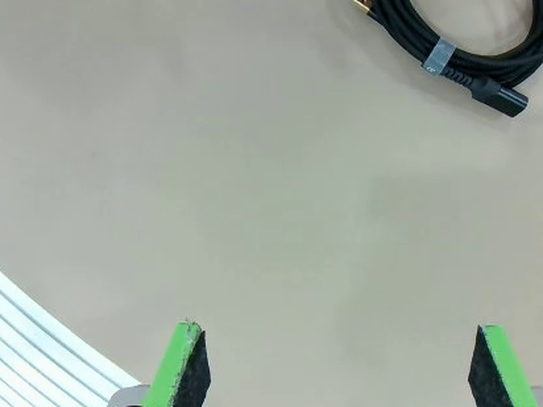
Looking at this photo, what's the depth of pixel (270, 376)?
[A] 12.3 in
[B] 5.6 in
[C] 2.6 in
A

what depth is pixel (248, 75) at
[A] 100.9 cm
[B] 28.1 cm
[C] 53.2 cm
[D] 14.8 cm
B

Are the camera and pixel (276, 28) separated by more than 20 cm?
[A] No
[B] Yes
B

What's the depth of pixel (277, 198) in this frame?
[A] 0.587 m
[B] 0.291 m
B

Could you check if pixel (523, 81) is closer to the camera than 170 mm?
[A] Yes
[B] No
B

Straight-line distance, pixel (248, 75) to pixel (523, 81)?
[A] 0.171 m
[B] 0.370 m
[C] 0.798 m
A

